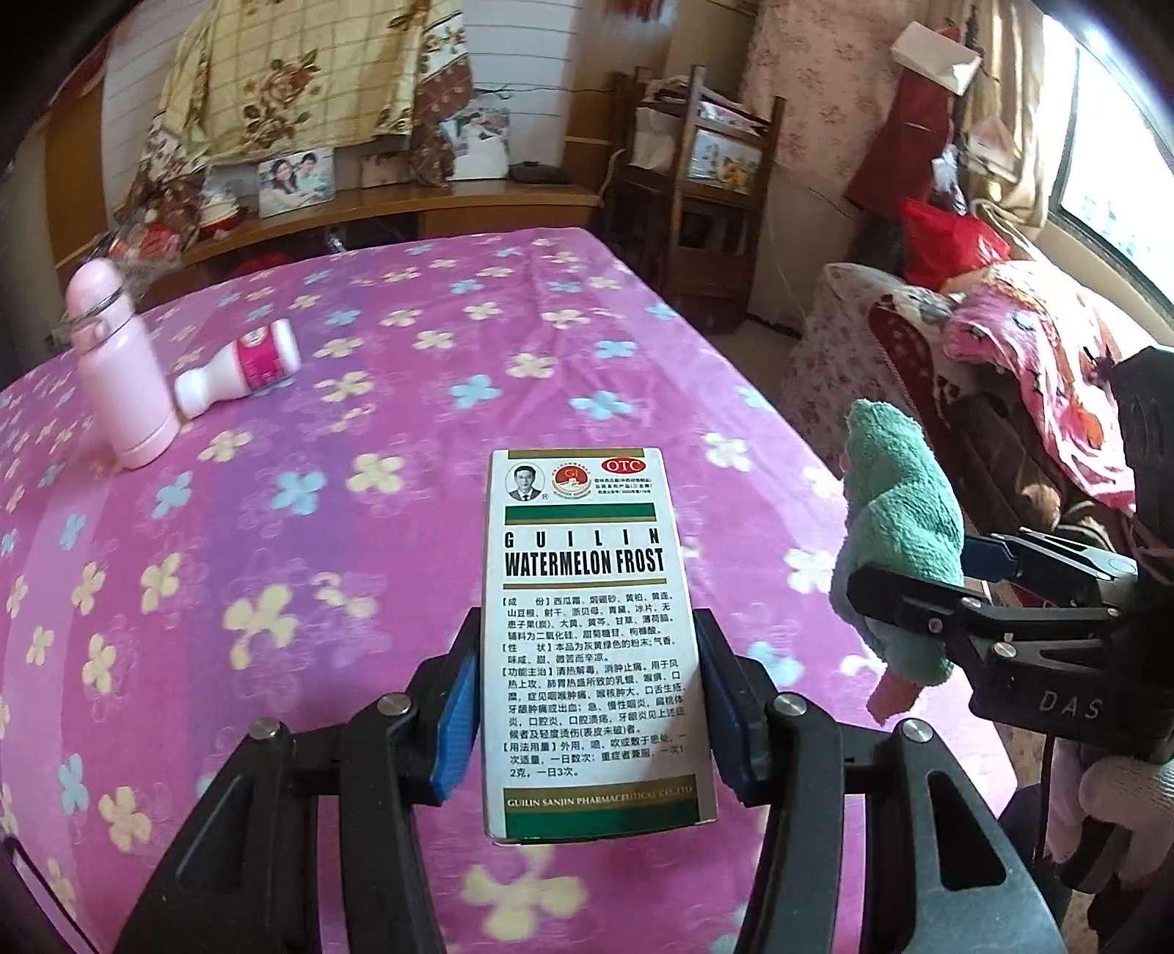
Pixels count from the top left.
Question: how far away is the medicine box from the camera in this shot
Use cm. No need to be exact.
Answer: 10 cm

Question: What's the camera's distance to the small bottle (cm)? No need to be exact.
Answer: 26 cm

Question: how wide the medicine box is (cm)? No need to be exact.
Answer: 5 cm

